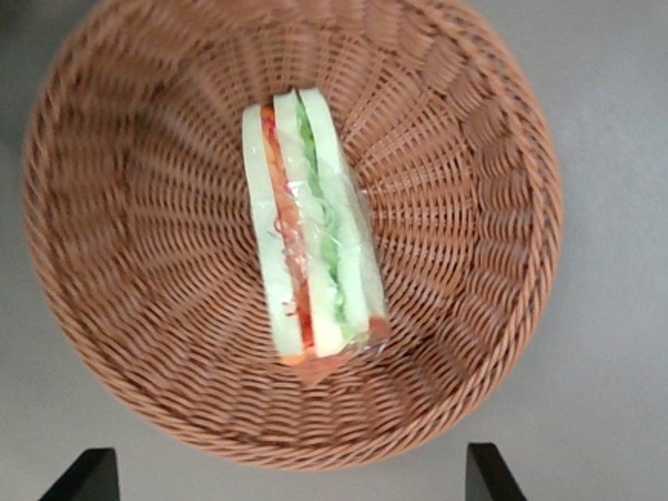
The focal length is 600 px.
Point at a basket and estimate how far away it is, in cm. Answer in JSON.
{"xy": [154, 140], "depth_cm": 35.3}
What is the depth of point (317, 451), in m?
0.36
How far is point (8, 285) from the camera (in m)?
0.40
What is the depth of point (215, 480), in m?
0.43
